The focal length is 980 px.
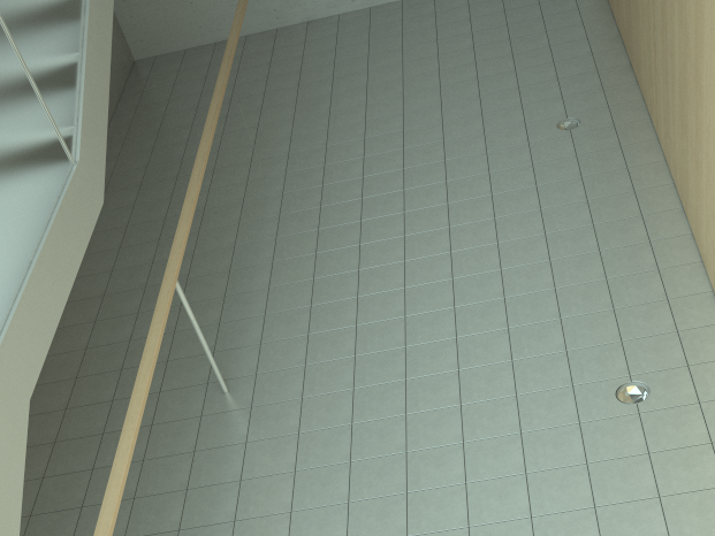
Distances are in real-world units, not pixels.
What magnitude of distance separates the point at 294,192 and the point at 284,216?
346mm

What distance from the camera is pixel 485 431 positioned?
5.41m

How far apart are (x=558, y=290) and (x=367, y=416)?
1.52 meters

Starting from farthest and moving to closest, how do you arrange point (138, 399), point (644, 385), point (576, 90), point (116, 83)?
point (116, 83)
point (576, 90)
point (644, 385)
point (138, 399)

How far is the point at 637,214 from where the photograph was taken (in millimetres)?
6844

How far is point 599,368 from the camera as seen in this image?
562 centimetres

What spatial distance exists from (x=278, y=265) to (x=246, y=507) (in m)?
2.44

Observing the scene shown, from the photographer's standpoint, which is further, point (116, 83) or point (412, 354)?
point (116, 83)

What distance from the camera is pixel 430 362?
19.9 ft

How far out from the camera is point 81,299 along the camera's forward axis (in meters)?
7.74

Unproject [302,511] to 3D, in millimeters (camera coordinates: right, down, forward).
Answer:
(-317, 1267, 5238)

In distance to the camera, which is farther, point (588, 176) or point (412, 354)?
point (588, 176)

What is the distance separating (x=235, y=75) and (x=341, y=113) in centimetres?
169

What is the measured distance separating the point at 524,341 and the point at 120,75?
20.8 ft

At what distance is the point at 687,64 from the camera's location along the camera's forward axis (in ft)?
20.1

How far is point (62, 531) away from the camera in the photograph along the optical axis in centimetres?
559

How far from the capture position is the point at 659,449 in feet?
16.3

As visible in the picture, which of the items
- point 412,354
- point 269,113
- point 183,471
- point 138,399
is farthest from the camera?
point 269,113

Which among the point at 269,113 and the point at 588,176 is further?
the point at 269,113

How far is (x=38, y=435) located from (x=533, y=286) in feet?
10.8

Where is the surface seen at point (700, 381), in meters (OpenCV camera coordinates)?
(1.87, 0.57, 5.32)

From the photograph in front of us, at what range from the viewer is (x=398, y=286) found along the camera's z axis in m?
6.83

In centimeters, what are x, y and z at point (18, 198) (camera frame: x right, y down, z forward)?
(-143, -25, 464)
